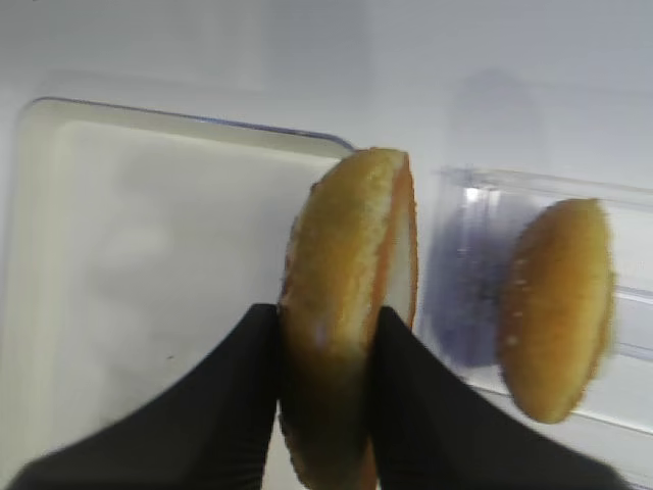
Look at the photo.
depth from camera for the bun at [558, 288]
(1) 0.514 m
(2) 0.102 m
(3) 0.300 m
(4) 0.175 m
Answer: (4)
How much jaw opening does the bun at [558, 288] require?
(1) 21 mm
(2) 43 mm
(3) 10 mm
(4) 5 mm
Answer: (2)
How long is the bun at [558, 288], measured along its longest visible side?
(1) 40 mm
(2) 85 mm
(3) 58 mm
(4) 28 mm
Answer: (2)
